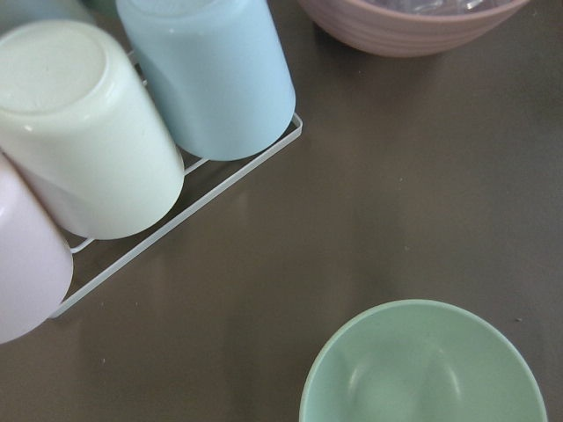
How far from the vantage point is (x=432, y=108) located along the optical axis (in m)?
0.321

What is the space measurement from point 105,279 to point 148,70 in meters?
0.170

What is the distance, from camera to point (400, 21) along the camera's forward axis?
0.234 m

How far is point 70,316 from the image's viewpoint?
28.4cm

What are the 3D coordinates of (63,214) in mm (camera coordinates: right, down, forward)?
(-98, 0, 184)

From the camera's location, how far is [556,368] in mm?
281

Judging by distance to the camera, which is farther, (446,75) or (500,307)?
(446,75)

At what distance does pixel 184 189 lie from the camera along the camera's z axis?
30.2 cm

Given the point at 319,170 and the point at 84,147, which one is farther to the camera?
the point at 319,170

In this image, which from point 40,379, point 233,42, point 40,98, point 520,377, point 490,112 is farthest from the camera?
point 490,112

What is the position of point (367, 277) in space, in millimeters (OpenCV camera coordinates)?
(61, 46, 292)

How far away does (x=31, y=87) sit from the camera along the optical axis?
0.478 ft

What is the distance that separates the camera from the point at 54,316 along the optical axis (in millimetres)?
282

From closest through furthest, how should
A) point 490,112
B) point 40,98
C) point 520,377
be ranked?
1. point 40,98
2. point 520,377
3. point 490,112

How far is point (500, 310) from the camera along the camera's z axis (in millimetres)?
289

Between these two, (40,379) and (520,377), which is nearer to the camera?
(520,377)

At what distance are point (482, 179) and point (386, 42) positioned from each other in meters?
0.128

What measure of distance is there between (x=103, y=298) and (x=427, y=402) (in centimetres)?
23.3

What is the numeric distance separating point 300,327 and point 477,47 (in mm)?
265

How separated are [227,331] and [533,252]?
0.747 feet

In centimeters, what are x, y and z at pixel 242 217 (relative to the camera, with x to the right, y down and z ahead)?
(-2.9, 0.3, 30.1)

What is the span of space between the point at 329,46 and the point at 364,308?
208 mm

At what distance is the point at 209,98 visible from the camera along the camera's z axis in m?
0.181
